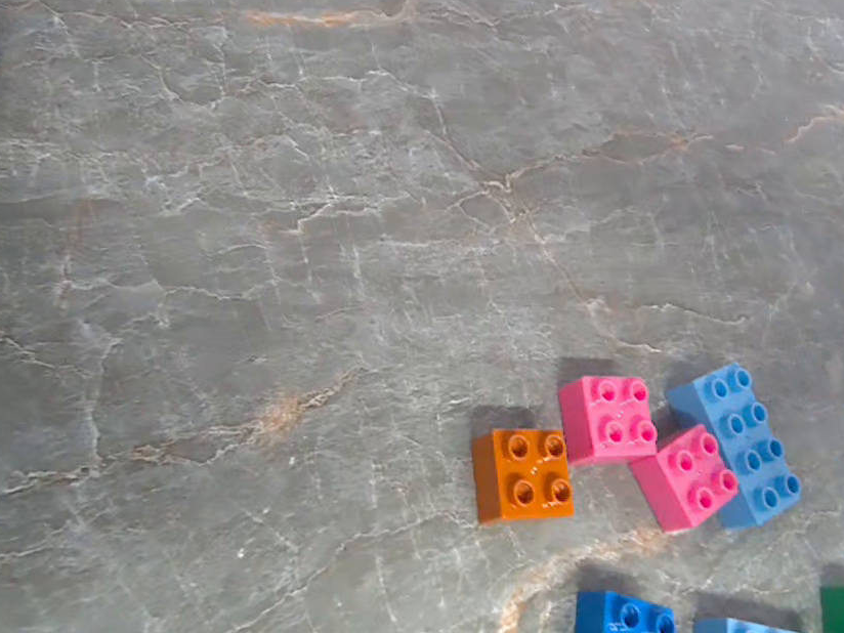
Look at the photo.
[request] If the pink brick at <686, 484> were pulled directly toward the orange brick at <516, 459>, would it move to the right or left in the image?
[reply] Left
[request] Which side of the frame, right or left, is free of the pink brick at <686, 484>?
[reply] Left
